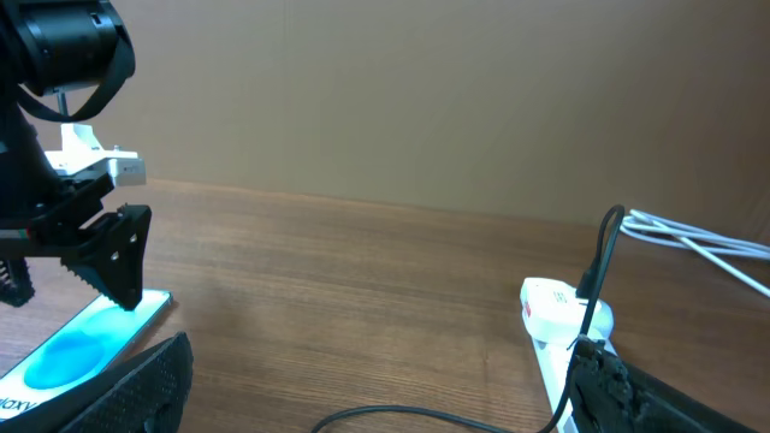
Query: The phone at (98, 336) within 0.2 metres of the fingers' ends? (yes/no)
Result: no
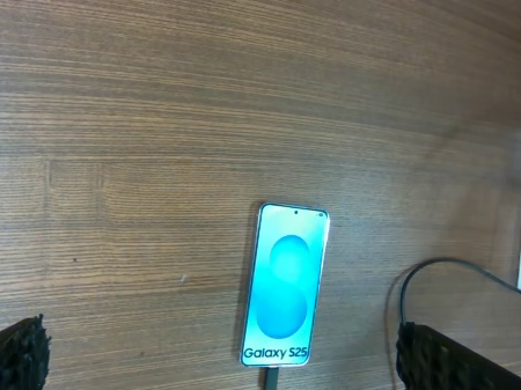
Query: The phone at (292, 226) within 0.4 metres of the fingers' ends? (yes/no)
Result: yes
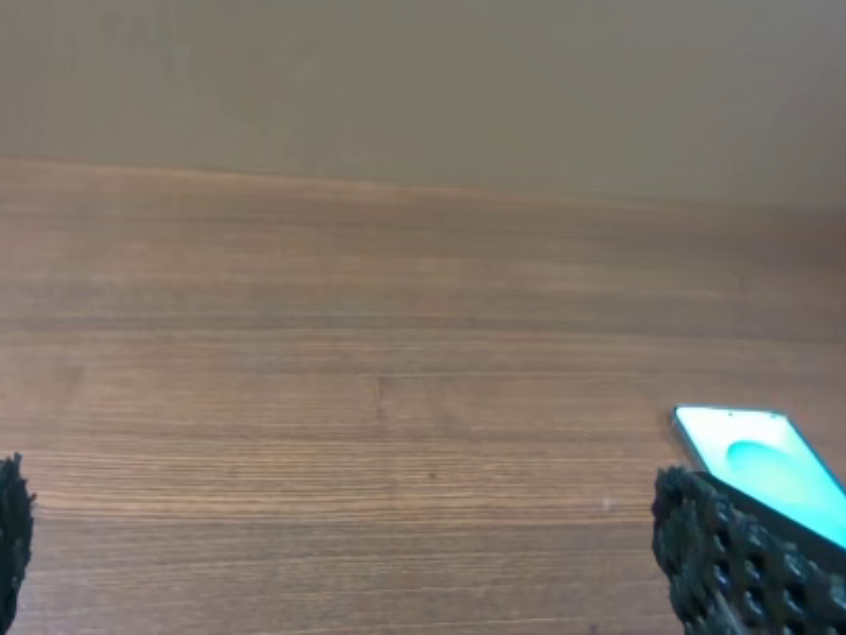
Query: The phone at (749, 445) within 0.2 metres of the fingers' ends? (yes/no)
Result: no
